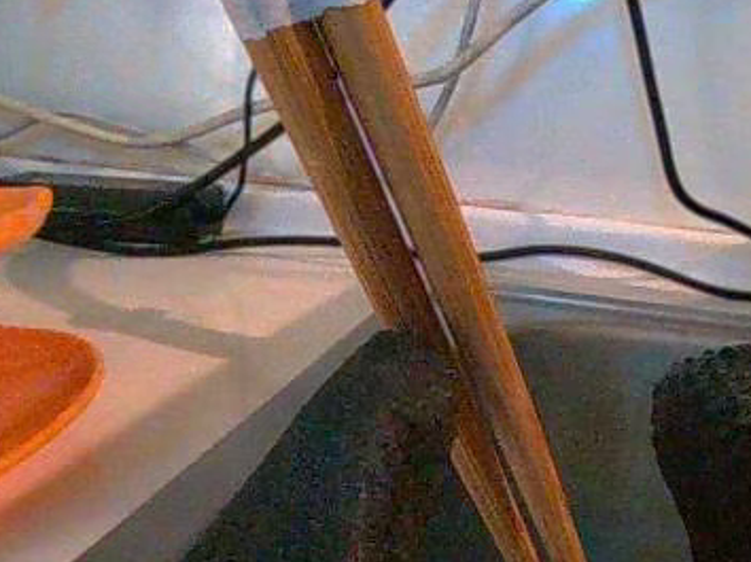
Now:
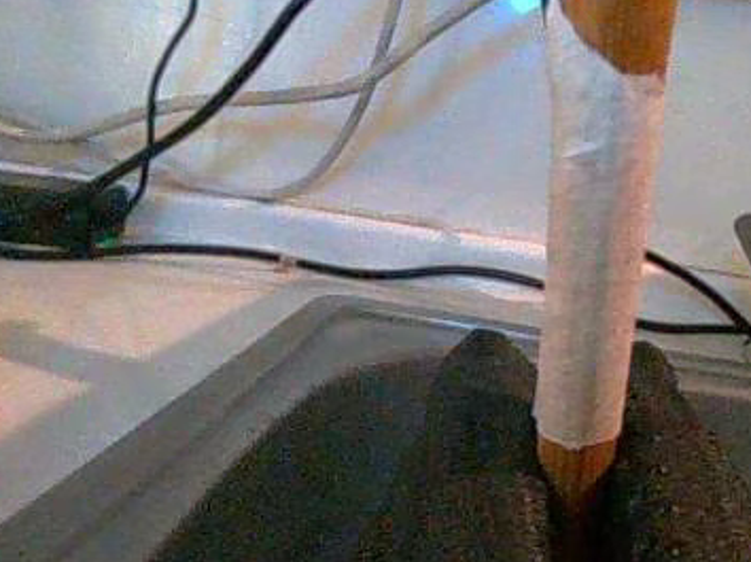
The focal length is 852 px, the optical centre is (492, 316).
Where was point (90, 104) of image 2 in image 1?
[188, 109]
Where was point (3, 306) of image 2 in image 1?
[128, 298]
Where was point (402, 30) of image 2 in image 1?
[483, 20]
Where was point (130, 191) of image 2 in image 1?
[229, 190]
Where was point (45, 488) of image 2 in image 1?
[204, 450]
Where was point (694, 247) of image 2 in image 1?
out of view
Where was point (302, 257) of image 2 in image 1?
hidden
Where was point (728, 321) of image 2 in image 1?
out of view
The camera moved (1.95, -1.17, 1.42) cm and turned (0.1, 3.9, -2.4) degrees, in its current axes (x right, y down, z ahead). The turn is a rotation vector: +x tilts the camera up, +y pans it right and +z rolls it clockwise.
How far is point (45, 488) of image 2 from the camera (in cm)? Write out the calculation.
Match in image 1: (204, 450)
Lens distortion: small
With the camera's turn undone = (204, 450) rotated by (-0.1, -3.9, 2.4) degrees = (132, 441)
Parallax in x = 132 - 45 = 87 px
Pixels from centre = 132 - 492 = -360 px
Depth = (focal length · move right - pixels from centre · move ahead) / parallax = (852 · 1.95 - (-360) · 1.42) / 87 = (1661.4 - (-511.2)) / 87 = 2172.6 / 87 = 25.0 cm
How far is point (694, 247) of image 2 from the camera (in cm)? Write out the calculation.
Match in image 1: out of view, so can't triangulate
Estimated depth ≈ 51.0 cm
